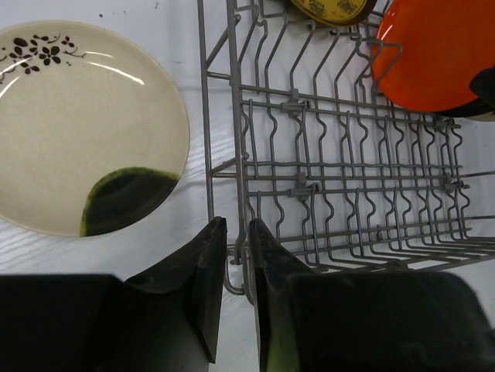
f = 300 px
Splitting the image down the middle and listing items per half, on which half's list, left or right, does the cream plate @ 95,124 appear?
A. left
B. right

A

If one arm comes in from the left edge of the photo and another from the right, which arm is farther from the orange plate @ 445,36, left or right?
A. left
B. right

A

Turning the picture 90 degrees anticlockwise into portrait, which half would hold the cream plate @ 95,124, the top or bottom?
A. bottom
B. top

A

